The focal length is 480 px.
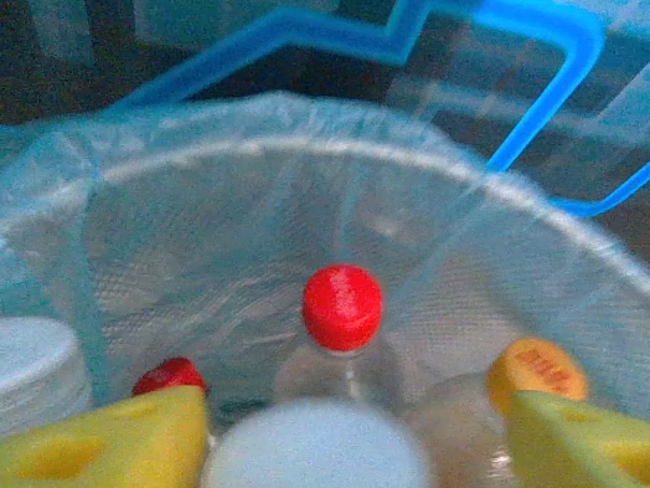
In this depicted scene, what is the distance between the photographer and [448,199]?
163 mm

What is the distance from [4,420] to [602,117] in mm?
321

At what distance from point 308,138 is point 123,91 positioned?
156 millimetres

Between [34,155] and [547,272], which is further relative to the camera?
[547,272]

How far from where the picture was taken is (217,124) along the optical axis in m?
0.136

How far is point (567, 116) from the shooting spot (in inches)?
11.21

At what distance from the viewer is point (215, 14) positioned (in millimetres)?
221

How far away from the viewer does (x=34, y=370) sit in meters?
0.098

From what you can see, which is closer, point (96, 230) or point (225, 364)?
point (96, 230)

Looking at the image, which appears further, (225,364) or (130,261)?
(225,364)

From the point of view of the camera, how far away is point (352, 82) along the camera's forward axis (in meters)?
0.257

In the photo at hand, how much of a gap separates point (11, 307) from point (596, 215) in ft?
1.294

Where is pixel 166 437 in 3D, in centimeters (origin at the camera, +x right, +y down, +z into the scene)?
(-2.5, 3.1, 7.7)

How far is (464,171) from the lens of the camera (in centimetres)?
15.8

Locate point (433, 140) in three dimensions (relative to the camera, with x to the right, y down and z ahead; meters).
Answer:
(0.036, -0.034, 0.158)

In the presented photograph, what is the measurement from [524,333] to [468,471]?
58 millimetres

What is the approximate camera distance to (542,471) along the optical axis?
0.244ft

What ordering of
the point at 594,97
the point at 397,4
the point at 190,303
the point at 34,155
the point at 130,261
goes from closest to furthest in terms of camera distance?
the point at 34,155 < the point at 130,261 < the point at 190,303 < the point at 397,4 < the point at 594,97

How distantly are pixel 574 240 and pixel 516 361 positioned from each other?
0.047m

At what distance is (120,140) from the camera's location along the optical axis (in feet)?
0.412

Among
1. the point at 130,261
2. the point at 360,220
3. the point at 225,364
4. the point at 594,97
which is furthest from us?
the point at 594,97

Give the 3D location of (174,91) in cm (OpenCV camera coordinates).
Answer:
(-8.0, -8.1, 25.7)

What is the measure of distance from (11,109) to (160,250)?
0.172m
